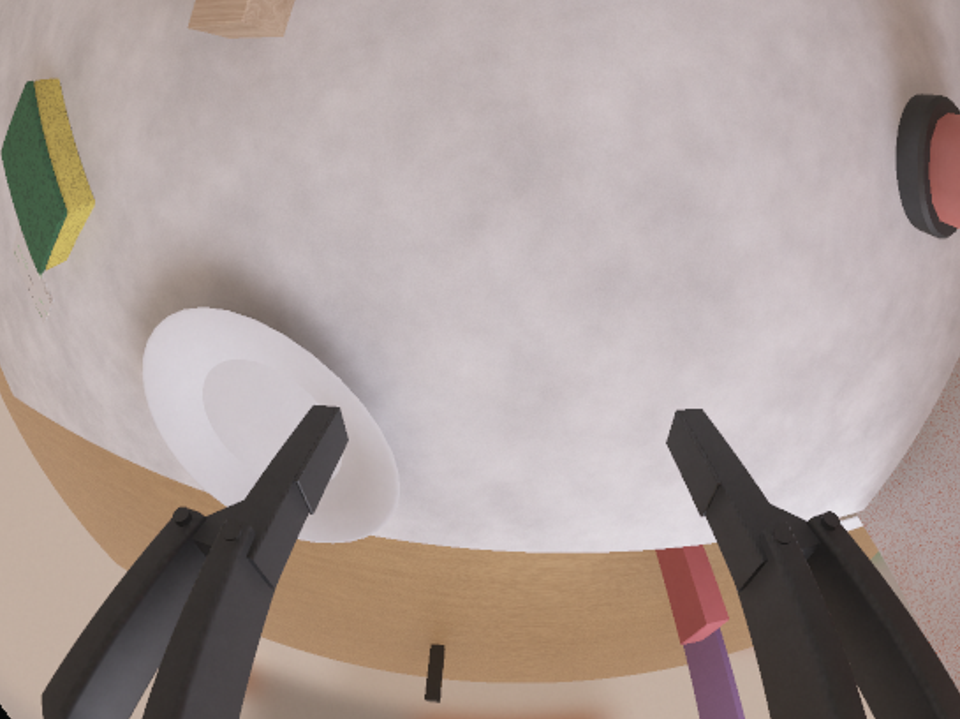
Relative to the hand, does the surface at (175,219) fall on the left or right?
Left, I think.
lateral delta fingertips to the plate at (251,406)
For the plate: 15.0 cm left.
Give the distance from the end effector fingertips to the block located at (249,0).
Around 17.2 cm to the block located at (249,0).
